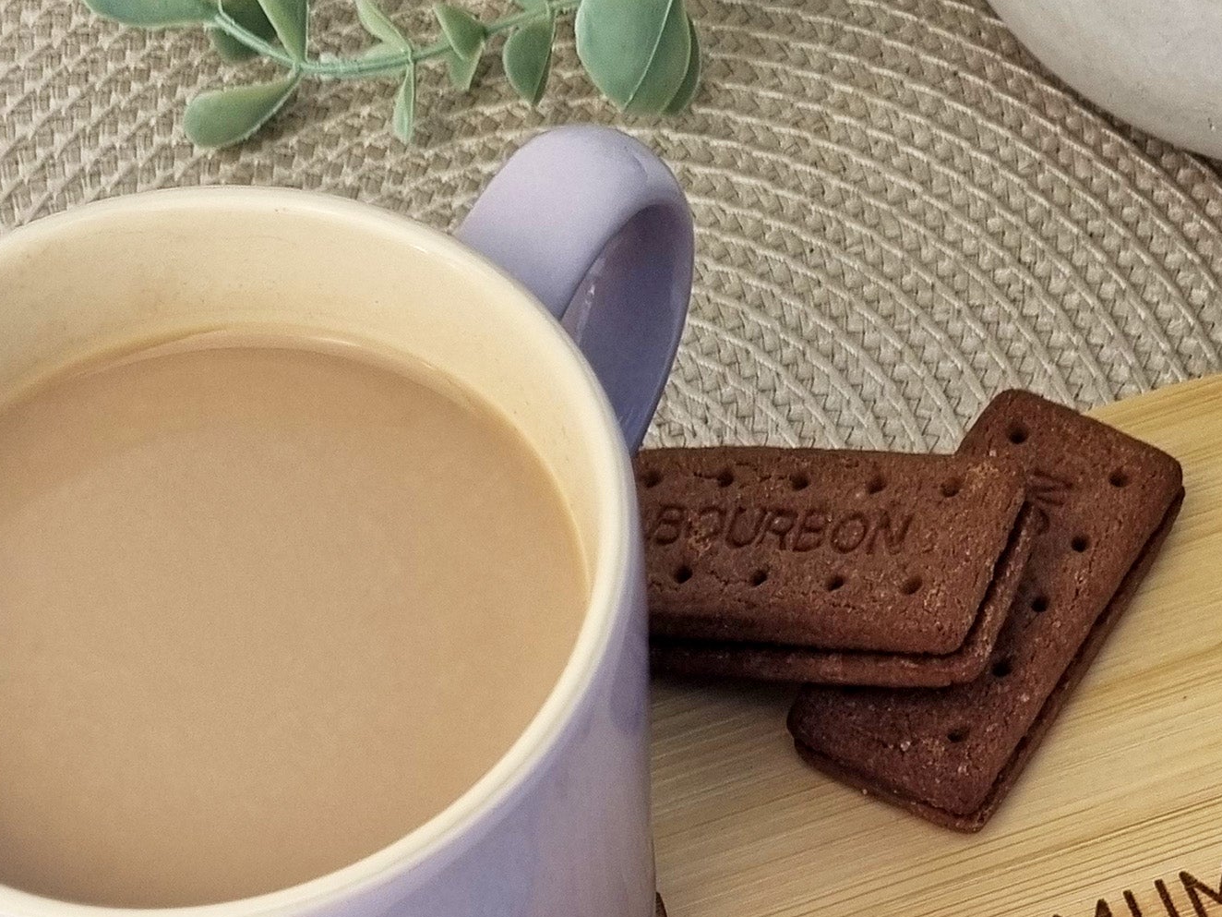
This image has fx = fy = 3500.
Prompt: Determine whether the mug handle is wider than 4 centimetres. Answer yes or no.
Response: No.

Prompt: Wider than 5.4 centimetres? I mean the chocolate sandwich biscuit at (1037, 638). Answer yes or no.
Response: No.

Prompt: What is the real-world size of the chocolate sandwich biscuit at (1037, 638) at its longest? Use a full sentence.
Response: The physical length of the chocolate sandwich biscuit at (1037, 638) comes to roughly 5.9 centimetres.

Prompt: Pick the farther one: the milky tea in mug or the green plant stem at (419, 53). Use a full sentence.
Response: Checking the milky tea in mug against the green plant stem at (419, 53), the farther from the camera turns out to be the green plant stem.

